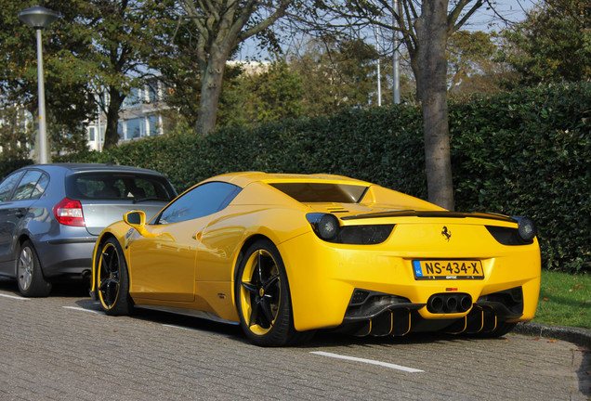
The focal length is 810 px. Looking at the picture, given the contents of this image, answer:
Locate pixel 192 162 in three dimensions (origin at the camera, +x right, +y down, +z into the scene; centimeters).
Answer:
(-239, -88, 1883)

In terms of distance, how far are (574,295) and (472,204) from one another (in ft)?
10.6

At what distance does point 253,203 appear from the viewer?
6.46 metres

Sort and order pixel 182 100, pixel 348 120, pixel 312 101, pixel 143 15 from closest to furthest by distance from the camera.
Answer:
pixel 348 120 < pixel 143 15 < pixel 182 100 < pixel 312 101

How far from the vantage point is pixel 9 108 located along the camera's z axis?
70.1 m

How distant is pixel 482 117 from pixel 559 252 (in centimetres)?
216

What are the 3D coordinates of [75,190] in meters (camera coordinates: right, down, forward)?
(-2.65, -0.12, 9.72)

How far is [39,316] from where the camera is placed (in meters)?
7.95

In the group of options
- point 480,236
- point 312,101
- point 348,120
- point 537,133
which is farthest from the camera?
point 312,101

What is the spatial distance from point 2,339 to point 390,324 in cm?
318

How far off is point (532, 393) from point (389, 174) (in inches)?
327

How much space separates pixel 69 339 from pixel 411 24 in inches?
667

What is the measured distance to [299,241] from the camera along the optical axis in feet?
18.5

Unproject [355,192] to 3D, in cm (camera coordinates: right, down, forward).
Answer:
(53, -7, 709)

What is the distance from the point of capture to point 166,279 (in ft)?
23.7

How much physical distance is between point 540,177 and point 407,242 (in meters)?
5.38

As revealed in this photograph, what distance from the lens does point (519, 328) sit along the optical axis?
698cm

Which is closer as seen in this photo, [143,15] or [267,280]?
[267,280]

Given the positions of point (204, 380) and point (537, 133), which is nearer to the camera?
point (204, 380)

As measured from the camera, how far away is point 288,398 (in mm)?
4434

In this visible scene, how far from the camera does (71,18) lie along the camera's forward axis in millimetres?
30922

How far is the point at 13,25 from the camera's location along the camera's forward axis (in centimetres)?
2923

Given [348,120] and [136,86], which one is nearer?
[348,120]
